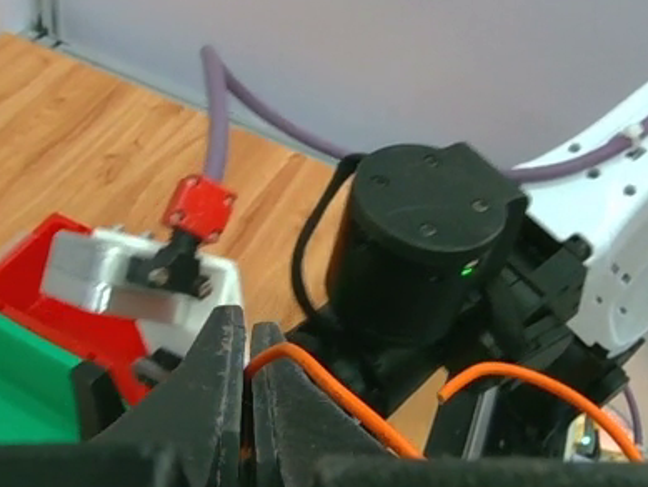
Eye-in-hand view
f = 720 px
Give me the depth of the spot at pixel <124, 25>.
Close to 98.0 centimeters.

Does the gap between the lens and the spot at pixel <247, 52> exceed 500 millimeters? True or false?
True.

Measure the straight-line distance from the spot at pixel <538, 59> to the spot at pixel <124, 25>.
About 54.9 centimeters, straight-line.

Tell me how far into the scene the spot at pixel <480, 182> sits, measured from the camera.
Somewhere near 27.5 centimeters.

